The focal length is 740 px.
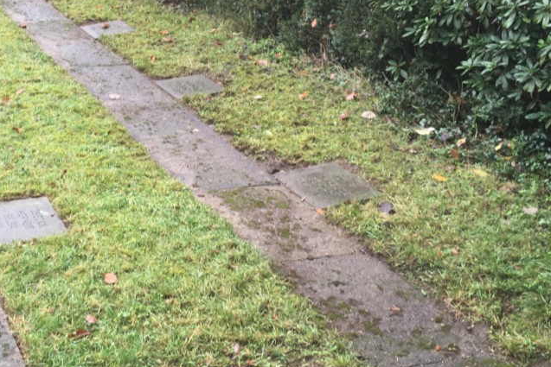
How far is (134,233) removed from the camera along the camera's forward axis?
3.40 meters

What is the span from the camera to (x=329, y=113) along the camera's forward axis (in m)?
5.06

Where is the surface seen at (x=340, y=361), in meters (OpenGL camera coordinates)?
(0.23, -0.63, -2.66)

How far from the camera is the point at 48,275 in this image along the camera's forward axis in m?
3.02

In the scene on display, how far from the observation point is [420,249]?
11.3 feet

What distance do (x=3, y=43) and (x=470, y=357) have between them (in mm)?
4880

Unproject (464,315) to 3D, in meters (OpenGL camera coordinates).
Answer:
(0.75, -0.53, -3.04)

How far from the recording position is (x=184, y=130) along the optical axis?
4.74m

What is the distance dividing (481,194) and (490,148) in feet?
1.64

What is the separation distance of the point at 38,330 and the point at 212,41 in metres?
4.33

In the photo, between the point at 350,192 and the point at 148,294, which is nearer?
the point at 148,294

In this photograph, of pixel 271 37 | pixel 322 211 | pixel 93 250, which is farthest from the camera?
pixel 271 37

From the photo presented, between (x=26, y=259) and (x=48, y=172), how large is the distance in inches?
36.0

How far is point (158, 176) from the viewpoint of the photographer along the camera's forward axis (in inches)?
158

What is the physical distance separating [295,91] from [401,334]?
2.90 m

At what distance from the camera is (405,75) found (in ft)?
16.7

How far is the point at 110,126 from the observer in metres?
4.64

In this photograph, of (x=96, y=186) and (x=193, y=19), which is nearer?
(x=96, y=186)

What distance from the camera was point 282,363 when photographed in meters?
2.65

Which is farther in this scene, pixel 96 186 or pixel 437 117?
pixel 437 117

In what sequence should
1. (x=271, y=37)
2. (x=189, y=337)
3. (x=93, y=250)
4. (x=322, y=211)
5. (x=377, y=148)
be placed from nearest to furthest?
(x=189, y=337), (x=93, y=250), (x=322, y=211), (x=377, y=148), (x=271, y=37)

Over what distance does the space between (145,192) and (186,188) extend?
223 mm

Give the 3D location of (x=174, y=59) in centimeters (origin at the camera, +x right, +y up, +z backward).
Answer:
(-85, 104, -609)
